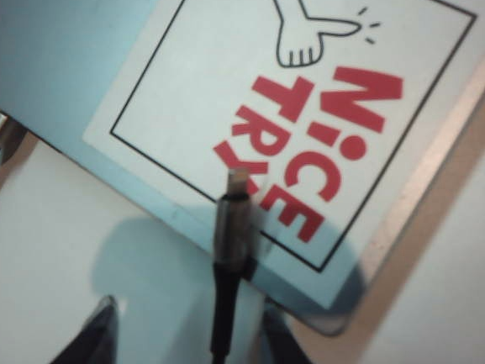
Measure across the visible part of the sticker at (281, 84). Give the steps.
Actual size: about 8.4 cm
Edges: (154, 15), (399, 148)
Size in the image = sqrt((399 - 154)^2 + (148 - 15)^2) = 279 px
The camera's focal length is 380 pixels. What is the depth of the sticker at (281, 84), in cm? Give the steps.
Distance from the camera = focal length * actual size / size in the image = 380 * 8.4 / 279 = 11.4 cm
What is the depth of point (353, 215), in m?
0.099
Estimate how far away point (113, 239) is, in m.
0.141
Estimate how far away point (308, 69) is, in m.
0.107
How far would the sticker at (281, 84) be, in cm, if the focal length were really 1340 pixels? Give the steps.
Distance from the camera = focal length * actual size / size in the image = 1340 * 8.4 / 279 = 40.3 cm
